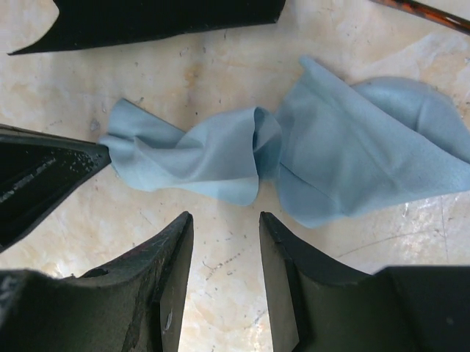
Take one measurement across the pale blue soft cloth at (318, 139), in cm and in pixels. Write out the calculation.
Actual size ≈ 17.5 cm
Opposite edges: (128, 185), (454, 107)
Size in pixels = √((454 - 128)² + (185 - 107)²) = 335 px
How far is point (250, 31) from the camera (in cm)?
15.3
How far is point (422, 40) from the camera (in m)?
0.13
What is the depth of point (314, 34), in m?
0.14
